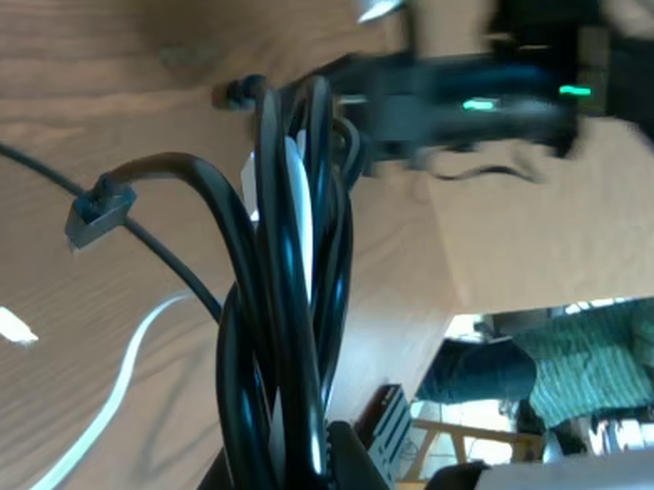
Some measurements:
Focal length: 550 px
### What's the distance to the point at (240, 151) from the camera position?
Maybe 512 mm.

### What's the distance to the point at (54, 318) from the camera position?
Maybe 321 mm.

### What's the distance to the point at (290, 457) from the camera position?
Maybe 73 mm.

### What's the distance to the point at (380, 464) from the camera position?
Maybe 591 mm.

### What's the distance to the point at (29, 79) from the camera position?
Maybe 334 mm.

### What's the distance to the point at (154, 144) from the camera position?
Maybe 418 mm.

